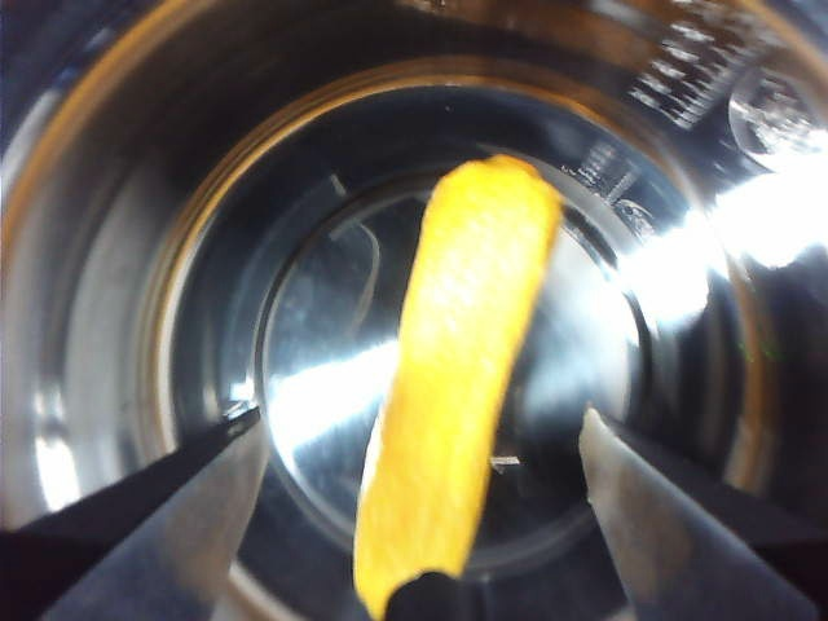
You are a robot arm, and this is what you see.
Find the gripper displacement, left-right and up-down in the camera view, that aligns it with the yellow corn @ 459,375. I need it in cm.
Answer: right: 0.9 cm, up: 0.2 cm
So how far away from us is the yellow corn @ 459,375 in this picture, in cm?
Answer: 15.0 cm
